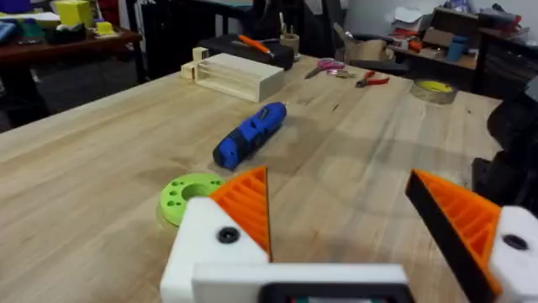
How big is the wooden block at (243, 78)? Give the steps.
Actual size ~ 20.8 cm
Edge pixels: (198, 66), (281, 88)
Size in the image = sqrt((281 - 198)**2 + (88 - 66)**2) = 86 px
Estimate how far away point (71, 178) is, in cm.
42.5
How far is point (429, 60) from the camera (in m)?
1.839
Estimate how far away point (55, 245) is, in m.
0.333
